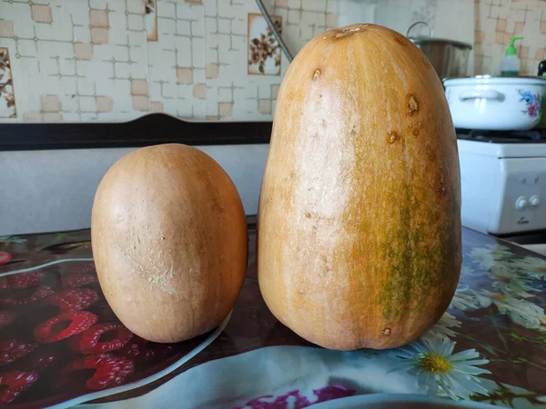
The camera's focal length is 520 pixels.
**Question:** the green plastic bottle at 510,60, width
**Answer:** 0.06 metres

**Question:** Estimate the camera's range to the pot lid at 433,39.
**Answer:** 1.44 metres

